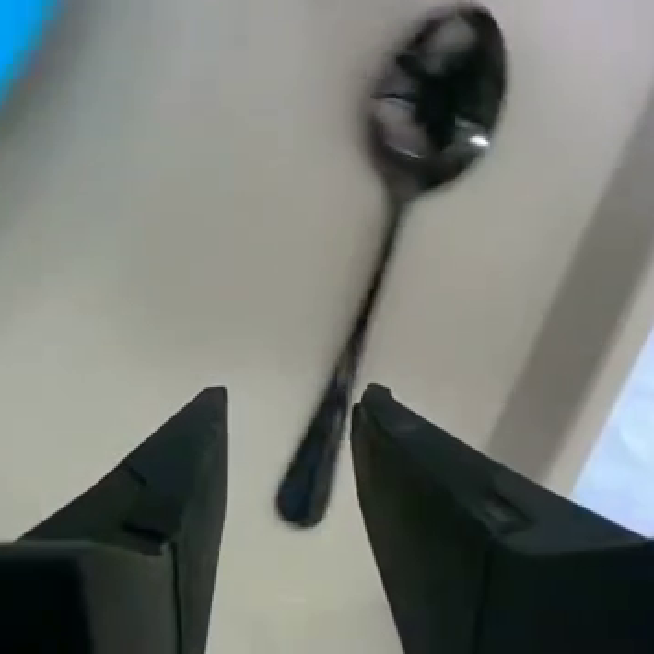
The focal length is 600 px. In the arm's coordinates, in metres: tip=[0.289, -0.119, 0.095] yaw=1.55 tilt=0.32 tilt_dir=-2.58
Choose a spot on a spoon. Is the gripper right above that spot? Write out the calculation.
Spoon: pixel (435, 102)
Going straight down, the gripper lands at: (328, 352)
Error right in the picture ≈ 0.031 m
Error up in the picture ≈ 0.077 m
Picture right, in the arm's axes = (cos(yaw), sin(yaw)) = (cos(1.55), sin(1.55)) = (0.021, 1.000)
Picture up, in the arm's axes = (-sin(yaw), cos(yaw)) = (-1.000, 0.021)
Move = error right × picture right + error up × picture up = 0.031 × (0.021, 1.000) + 0.077 × (-1.000, 0.021) = (-0.076, 0.033) m
Target = tip + move = (0.289, -0.119) + (-0.076, 0.033) = (0.213, -0.086) m
Length of the move = √((-0.076)² + 0.033²) = 0.083 m
Lined up (within 0.02 m)? 0.083 ≥ 0.02, so no
